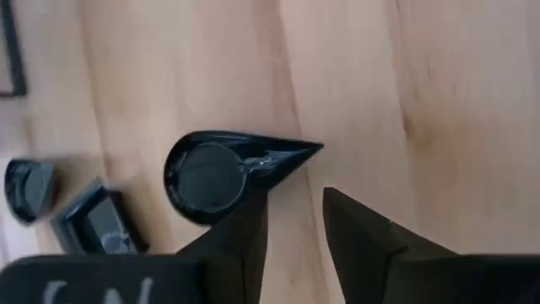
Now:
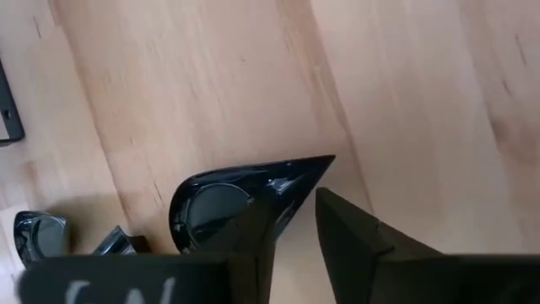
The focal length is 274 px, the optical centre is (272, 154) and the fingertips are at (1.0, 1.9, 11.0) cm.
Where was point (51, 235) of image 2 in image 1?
[38, 184]
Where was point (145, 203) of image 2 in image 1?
[127, 164]
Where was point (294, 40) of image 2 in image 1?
[264, 36]
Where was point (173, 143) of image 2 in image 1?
[156, 113]
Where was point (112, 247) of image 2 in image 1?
[92, 199]
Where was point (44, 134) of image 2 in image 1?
[45, 93]
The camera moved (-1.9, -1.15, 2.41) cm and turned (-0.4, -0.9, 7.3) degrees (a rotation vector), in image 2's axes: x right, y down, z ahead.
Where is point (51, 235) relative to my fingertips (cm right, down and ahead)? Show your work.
Match in image 1: (38, 184)
Lens distortion: small
Without the rotation = (38, 184) rotated by (0.4, 0.9, -7.3) degrees = (51, 210)
Parallax in y = 210 - 235 = -25 px
Pixels from centre = 210 - 154 = 56 px
Depth = (focal length × move down - pixels from centre × move ahead) / parallax = (274 × (-1.15) - 56 × 2.41) / (-25) = (-315.1 - 134.96) / (-25) = -450.06 / (-25) = 18.0 cm
Right of the camera ≈ -14.7 cm
Down from the camera ≈ 5.3 cm
From the fingertips = (right, down, depth) - fingertips = (-14.7, 5.3, 18.0) - (1.0, 1.9, 11.0) = (-15.7, 3.4, 7.0) cm
Between the fingers? no
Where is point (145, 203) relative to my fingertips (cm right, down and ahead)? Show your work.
Match in image 1: (127, 164)
Lens distortion: small
Without the rotation = (127, 164) rotated by (0.4, 0.9, -7.3) degrees = (135, 180)
Parallax in y = 180 - 203 = -23 px
Pixels from centre = 180 - 154 = 26 px
Depth = (focal length × move down - pixels from centre × move ahead) / parallax = (274 × (-1.15) - 26 × 2.41) / (-23) = (-315.1 - 62.66) / (-23) = -377.76 / (-23) = 16.4 cm
Right of the camera = (x - centre x) × depth / focal length = (145 - 272) × 16.4 / 274 = -7.6 cm
Down from the camera = (y - centre y) × depth / focal length = (203 - 154) × 16.4 / 274 = 2.9 cm
From the fingertips = (right, down, depth) - fingertips = (-7.6, 2.9, 16.4) - (1.0, 1.9, 11.0) = (-8.6, 1.0, 5.4) cm
Between the fingers? no
